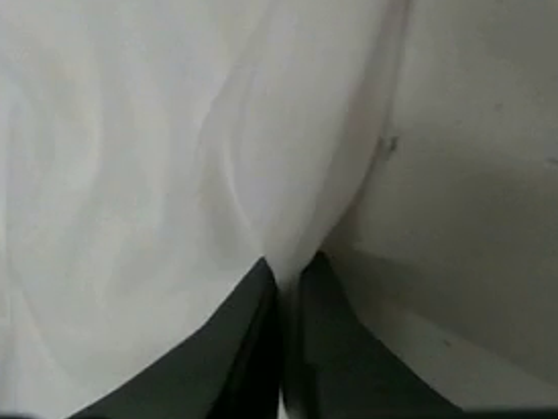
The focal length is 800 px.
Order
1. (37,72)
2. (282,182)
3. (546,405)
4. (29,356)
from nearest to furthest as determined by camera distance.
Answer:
(546,405)
(282,182)
(37,72)
(29,356)

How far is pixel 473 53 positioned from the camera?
11.5cm

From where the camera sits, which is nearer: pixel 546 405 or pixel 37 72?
pixel 546 405

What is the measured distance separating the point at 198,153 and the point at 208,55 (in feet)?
0.064

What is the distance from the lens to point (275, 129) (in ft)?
0.467

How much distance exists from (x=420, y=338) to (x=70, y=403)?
11.4 centimetres

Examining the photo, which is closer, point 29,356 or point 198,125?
point 198,125

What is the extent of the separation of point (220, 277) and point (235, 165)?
1.02 inches

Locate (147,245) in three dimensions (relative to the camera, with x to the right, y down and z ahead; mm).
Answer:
(-29, 8, 178)

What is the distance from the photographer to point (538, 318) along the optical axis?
121mm

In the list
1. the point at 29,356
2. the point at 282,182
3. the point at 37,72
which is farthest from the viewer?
the point at 29,356

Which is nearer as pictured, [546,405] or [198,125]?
[546,405]

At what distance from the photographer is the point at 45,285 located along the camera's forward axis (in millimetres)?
209

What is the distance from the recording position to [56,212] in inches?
7.85

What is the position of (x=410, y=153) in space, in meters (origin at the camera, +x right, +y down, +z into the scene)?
(0.021, -0.009, 0.130)

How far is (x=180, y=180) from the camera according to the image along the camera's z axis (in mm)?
164

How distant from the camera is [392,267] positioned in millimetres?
140

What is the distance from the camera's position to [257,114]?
5.66 inches

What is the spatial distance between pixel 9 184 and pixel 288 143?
0.099 m

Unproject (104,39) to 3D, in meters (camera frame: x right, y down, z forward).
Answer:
(-0.037, -0.036, 0.170)

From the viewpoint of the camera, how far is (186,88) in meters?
0.156

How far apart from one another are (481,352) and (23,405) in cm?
16.0
